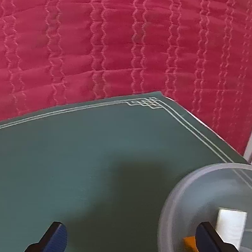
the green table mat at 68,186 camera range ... 9.2 inches
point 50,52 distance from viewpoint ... 15.9 inches
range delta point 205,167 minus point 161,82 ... -12.3 inches
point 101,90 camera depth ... 19.1 inches
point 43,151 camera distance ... 11.9 inches
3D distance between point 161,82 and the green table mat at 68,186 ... 15.4 inches
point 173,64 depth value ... 20.3 inches
